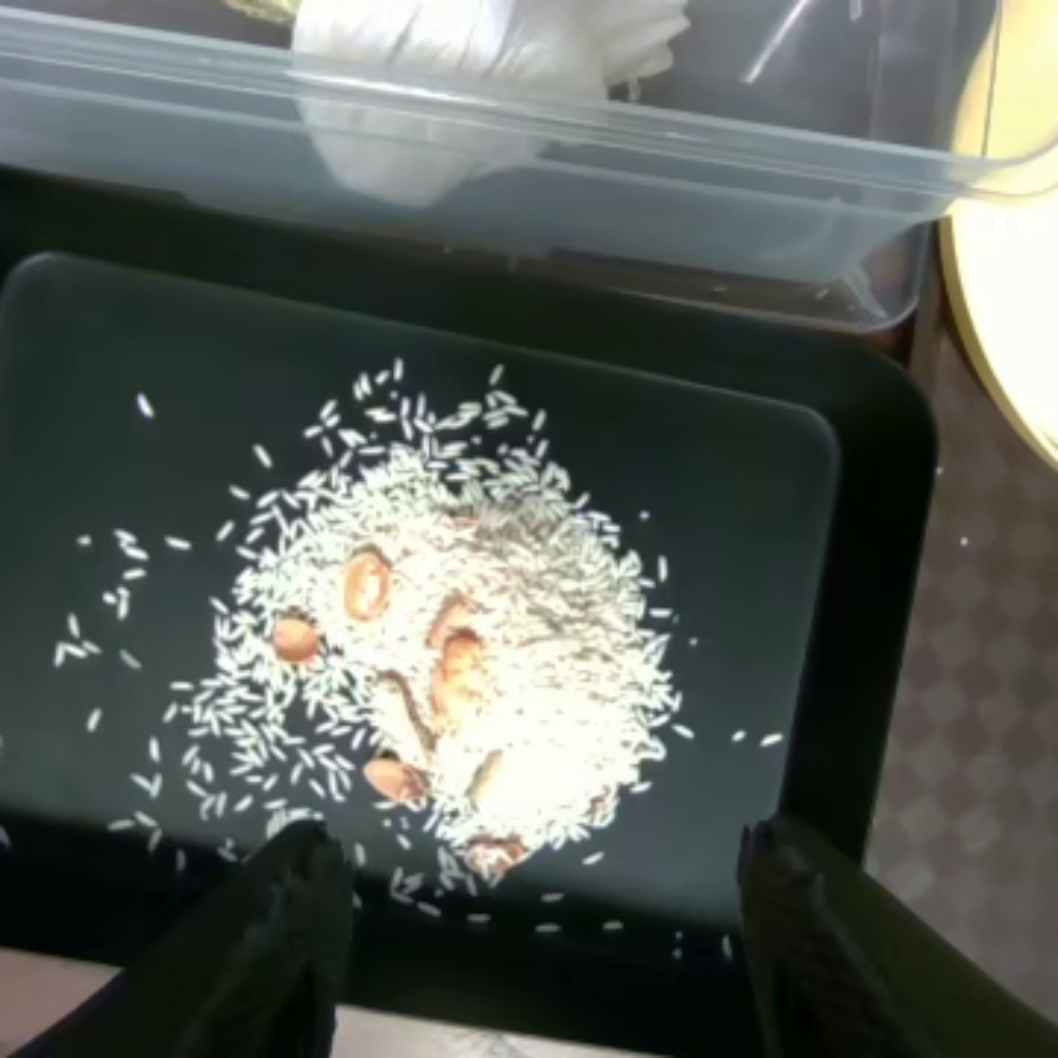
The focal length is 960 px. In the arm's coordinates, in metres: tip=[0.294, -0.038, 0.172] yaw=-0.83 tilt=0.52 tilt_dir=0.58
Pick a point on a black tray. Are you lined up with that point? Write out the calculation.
Black tray: pixel (66, 295)
Spot straight below the gripper: (475, 683)
Offset right in the picture ≈ -0.117 m
Offset up in the picture ≈ 0.109 m
Picture right, in the arm's axes = (cos(yaw), sin(yaw)) = (cos(-0.83), sin(-0.83)) = (0.675, -0.738)
Picture up, in the arm's axes = (-sin(yaw), cos(yaw)) = (0.738, 0.675)
Move = offset right * picture right + offset up * picture up = -0.117 * (0.675, -0.738) + 0.109 * (0.738, 0.675) = (0.001, 0.160) m
Goal = tip + move = (0.294, -0.038) + (0.001, 0.160) = (0.295, 0.122) m
Length of the move = sqrt(0.001^2 + 0.160^2) = 0.160 m
Lined up (within 0.02 m)? 0.160 >= 0.02, so no
